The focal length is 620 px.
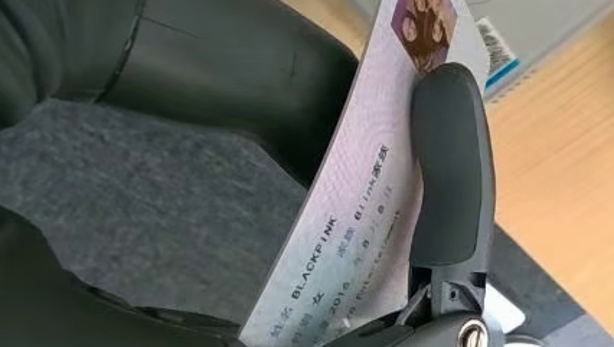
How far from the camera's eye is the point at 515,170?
291 millimetres

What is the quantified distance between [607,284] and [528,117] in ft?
0.49

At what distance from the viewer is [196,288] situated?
1370 mm

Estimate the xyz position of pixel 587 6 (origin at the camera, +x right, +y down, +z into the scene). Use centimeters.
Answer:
(9.9, -6.0, 20.9)

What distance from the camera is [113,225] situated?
49.13 inches

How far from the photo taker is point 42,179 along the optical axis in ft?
3.85

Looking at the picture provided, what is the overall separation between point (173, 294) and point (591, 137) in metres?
1.20

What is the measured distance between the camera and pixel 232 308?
1.42m

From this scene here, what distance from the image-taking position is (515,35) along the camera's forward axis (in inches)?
8.39

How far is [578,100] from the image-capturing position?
0.879ft

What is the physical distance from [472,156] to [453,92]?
14 millimetres

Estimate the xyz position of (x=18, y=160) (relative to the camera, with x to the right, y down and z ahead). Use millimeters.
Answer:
(-473, -19, 1150)

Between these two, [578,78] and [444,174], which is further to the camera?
[578,78]

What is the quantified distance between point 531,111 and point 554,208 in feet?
0.21

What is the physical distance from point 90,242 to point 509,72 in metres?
1.16

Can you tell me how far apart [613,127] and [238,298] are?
1198 millimetres

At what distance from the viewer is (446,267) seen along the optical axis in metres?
0.12

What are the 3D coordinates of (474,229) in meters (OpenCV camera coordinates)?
(0.035, 0.012, 0.125)

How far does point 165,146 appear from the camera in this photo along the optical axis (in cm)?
114.9
